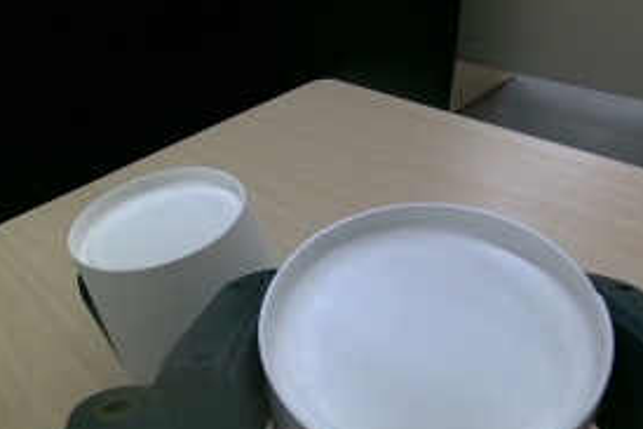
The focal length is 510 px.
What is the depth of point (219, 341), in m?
0.076
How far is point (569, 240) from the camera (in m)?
0.363
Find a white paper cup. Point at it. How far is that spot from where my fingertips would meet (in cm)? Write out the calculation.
Where the fingertips would meet: pixel (419, 315), depth ≈ 11.2 cm
White paper cup: pixel (167, 237), depth ≈ 14.8 cm
Ahead = object depth - fingertip depth = 14.8 - 11.2 = 3.6 cm
Right of the fingertips ≈ -7.0 cm
Down from the fingertips ≈ -2.0 cm
Distance = √(ahead² + right² + down²) = √(3.6² + (-7.0)² + (-2.0)²) = 8.1 cm
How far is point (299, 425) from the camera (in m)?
0.070
